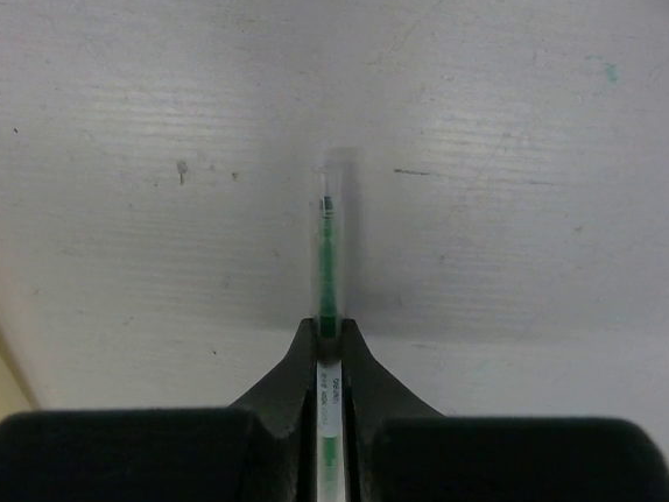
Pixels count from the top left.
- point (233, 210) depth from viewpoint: 131 mm
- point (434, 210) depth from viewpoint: 129 mm
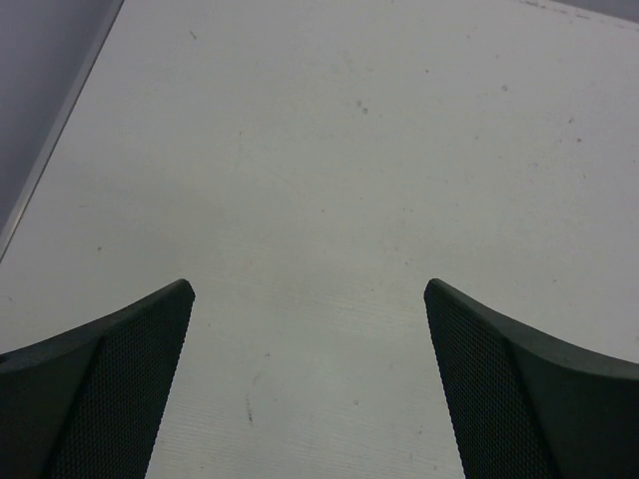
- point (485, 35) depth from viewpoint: 491 mm
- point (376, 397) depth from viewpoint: 361 mm
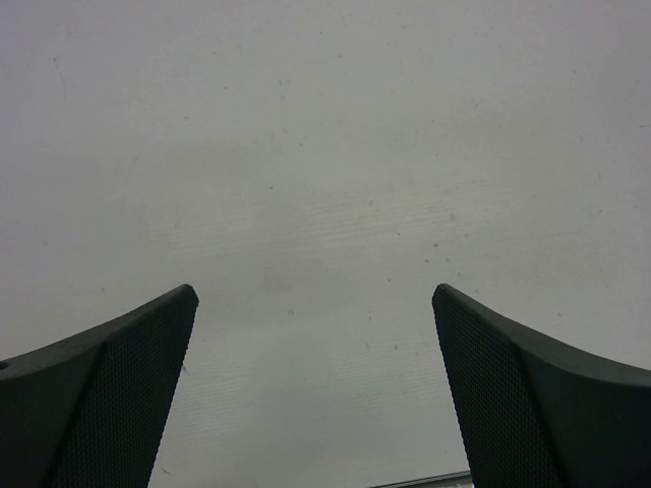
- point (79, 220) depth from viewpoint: 324 mm
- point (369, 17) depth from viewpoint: 357 mm
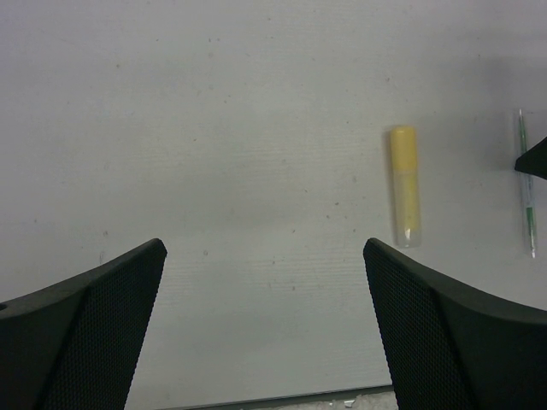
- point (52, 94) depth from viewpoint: 295 mm
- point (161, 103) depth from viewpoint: 305 mm
